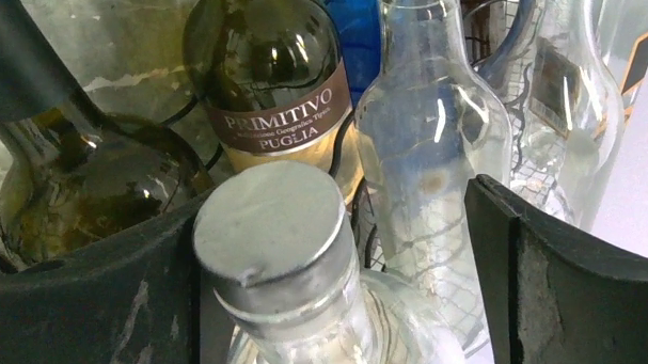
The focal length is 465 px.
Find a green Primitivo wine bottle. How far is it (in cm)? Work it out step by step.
Location: (262, 74)
Endpoints: (186, 26), (324, 11)
Apparent size = √((324 − 186)² + (26 − 11)²) = 139 px
True size ≈ 6.0 cm
Distance = focal length × true size / apparent size = 465 × 6.0 / 139 = 20.1 cm
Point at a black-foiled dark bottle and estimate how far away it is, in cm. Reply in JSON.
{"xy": [37, 106], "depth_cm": 14.8}
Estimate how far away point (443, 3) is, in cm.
15.0
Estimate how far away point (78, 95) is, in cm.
16.0
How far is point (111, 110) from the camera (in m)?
0.224
